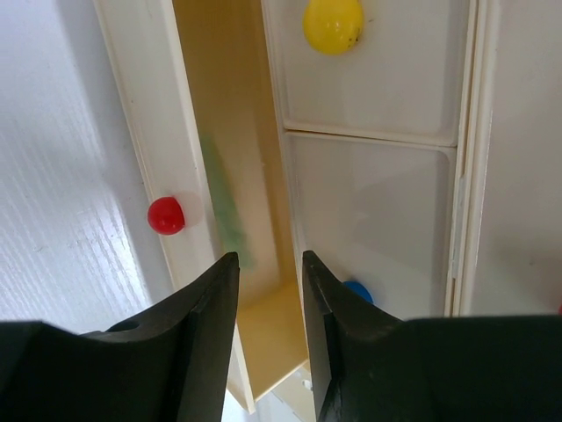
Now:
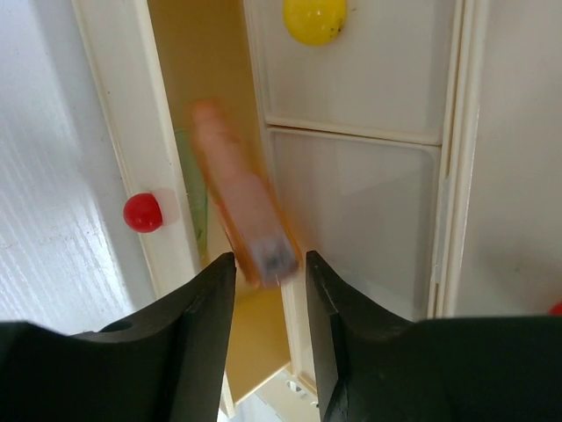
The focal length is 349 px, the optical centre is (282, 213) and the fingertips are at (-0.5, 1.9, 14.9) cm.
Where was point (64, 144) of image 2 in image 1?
[90, 152]
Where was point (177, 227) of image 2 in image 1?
[199, 229]
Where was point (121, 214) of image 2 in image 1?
[144, 217]
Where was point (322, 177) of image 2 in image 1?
[339, 178]
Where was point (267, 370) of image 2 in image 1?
[285, 367]
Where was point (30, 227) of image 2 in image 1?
[59, 231]
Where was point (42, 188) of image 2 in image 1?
[70, 193]
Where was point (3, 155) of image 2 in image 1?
[35, 163]
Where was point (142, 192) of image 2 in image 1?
[165, 196]
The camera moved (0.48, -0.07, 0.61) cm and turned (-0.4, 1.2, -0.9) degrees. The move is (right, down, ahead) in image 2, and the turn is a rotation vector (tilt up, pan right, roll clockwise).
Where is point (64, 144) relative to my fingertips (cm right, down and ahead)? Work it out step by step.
Same point in image 1: (90, 152)
Lens distortion: small
Without the rotation = (90, 152) rotated by (0.4, -1.2, 0.9) degrees = (81, 146)
Shift in x = 81 - 64 = 17 px
Pixels from centre = 81 - 282 = -201 px
Depth = (focal length * move right - pixels from centre * move ahead) / shift = (349 * 0.48 - (-201) * 0.61) / 17 = (167.52 - (-122.61)) / 17 = 290.13 / 17 = 17.1 cm
Right of the camera ~ -10.9 cm
Down from the camera ~ -3.4 cm
From the fingertips = (right, down, depth) - fingertips = (-10.9, -3.4, 17.1) - (-0.5, 1.9, 14.9) = (-10.4, -5.3, 2.2) cm
Would closing now pinch that exact spot? no
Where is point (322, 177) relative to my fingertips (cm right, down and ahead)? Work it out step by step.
Same point in image 1: (339, 178)
Lens distortion: small
Without the rotation = (339, 178) rotated by (0.4, -1.2, 0.9) degrees = (332, 176)
Shift in x = 332 - 322 = 10 px
Pixels from centre = 332 - 282 = 50 px
Depth = (focal length * move right - pixels from centre * move ahead) / shift = (349 * 0.48 - 50 * 0.61) / 10 = (167.52 - 30.5) / 10 = 137.02 / 10 = 13.7 cm
Right of the camera = (x - centre x) * depth / focal length = (322 - 282) * 13.7 / 349 = 1.6 cm
Down from the camera = (y - centre y) * depth / focal length = (177 - 213) * 13.7 / 349 = -1.4 cm
From the fingertips = (right, down, depth) - fingertips = (1.6, -1.4, 13.7) - (-0.5, 1.9, 14.9) = (2.1, -3.3, -1.2) cm
Would closing now pinch that exact spot? no
